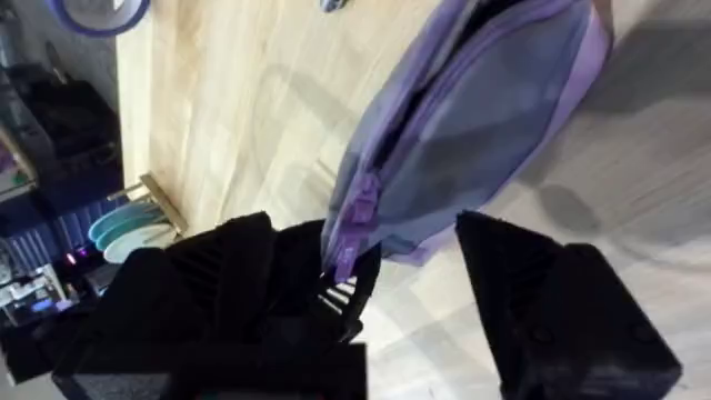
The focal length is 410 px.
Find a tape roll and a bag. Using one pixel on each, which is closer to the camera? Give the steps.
Tape roll: pixel (97, 26), depth ≈ 44.0 cm
Bag: pixel (497, 70), depth ≈ 16.1 cm
Compare the depths: 16.1 < 44.0
Closer: bag
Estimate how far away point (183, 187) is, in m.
0.642
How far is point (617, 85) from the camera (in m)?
0.199
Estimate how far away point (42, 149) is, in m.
3.566
